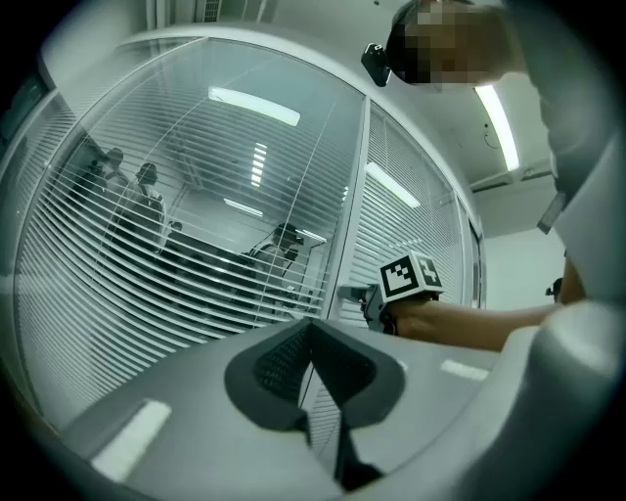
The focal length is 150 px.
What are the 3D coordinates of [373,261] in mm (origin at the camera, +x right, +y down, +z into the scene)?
(186, 39, 441)

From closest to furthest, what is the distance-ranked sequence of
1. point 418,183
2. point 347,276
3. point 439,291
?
point 439,291 → point 347,276 → point 418,183

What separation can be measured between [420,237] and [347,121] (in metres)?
0.601

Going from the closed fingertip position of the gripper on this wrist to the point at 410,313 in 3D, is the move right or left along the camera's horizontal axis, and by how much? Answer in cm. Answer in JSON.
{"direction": "right", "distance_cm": 13.2}

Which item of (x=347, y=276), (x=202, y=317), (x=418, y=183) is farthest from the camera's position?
(x=418, y=183)

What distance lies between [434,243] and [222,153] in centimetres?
94.3

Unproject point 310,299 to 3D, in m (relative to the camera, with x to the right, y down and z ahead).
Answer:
(-0.008, 0.123, 0.349)

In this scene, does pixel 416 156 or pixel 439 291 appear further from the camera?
pixel 416 156

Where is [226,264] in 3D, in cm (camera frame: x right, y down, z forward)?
(-17.9, 3.1, 27.7)

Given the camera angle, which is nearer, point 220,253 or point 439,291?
point 439,291

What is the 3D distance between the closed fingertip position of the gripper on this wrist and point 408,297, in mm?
146

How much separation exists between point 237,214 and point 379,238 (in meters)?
0.422

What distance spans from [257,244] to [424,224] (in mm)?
736

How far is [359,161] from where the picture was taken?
455mm

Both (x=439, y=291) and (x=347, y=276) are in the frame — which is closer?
(x=439, y=291)

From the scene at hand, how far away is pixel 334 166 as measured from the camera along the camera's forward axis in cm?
43.5

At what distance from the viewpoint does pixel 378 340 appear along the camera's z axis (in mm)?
69

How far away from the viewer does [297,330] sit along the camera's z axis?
8.7cm

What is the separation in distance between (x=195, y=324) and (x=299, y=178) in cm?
42.5

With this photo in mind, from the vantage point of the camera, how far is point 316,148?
1.365ft

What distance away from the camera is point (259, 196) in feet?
1.074

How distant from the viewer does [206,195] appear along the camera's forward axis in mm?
272

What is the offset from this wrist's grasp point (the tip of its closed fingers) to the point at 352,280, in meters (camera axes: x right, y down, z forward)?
(0.101, 0.033, 0.290)

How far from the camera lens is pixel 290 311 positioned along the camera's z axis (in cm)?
31.7

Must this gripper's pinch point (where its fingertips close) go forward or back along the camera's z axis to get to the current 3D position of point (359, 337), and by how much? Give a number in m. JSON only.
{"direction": "back", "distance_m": 0.036}

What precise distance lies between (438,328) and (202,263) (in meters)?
0.400

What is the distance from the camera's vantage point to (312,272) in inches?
14.18
